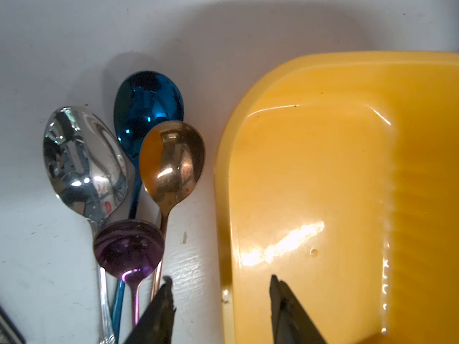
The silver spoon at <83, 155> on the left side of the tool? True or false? true
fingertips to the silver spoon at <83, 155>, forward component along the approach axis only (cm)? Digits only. 4.7
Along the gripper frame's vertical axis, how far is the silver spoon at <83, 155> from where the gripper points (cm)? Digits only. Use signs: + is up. 3.3
